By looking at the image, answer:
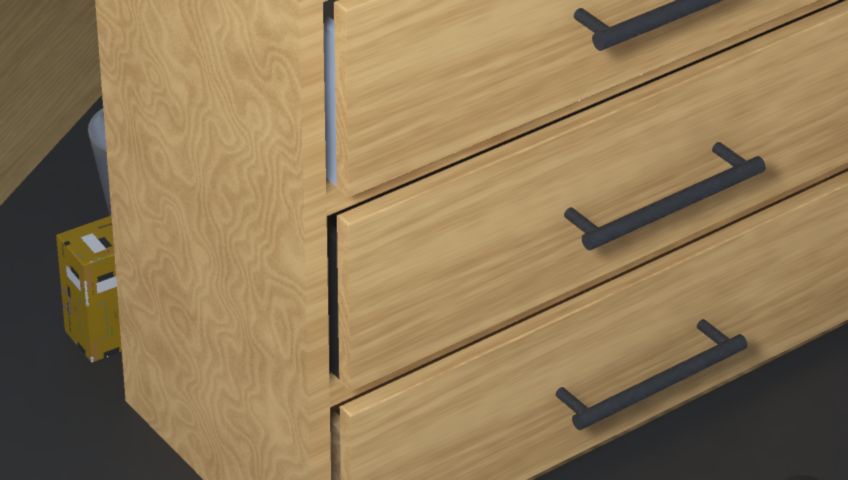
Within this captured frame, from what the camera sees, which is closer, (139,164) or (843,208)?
(139,164)

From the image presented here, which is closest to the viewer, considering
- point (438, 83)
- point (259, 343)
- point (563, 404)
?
point (438, 83)

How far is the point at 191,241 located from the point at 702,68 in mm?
336

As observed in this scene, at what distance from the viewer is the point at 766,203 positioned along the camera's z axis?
5.991 ft

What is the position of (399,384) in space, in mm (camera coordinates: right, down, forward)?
(-15, 89, 1679)

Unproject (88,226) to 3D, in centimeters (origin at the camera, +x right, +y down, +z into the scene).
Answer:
(-23.3, -0.9, 189.9)

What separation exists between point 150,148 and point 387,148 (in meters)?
0.208

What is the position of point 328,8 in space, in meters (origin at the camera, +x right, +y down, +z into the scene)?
(-0.060, -0.145, 1.715)

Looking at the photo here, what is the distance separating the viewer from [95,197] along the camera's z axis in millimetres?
2074

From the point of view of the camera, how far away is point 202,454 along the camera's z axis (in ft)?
5.927

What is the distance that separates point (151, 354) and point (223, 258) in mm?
171

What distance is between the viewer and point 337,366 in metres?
1.651

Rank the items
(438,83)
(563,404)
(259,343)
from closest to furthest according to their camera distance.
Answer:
(438,83)
(259,343)
(563,404)

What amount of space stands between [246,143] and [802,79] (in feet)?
1.284

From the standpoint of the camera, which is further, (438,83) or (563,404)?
(563,404)

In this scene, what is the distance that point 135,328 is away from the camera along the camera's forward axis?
5.983 ft

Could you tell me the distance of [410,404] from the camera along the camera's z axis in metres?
1.685

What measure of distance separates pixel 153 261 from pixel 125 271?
5.0cm

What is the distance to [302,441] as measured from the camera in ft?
5.481

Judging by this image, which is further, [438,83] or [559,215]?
[559,215]

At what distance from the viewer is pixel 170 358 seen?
179.3 centimetres

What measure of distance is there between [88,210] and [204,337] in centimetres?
35.4

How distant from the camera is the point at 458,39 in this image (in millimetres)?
1546
